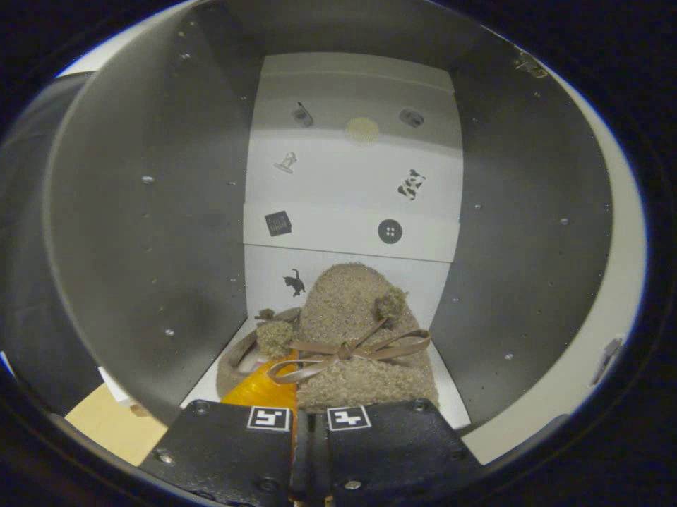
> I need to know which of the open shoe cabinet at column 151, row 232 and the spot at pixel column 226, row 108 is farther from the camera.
My answer is the spot at pixel column 226, row 108.
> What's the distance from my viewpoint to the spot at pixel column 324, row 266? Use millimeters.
Approximately 356 millimetres.
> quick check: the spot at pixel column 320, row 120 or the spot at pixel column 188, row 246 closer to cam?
the spot at pixel column 188, row 246
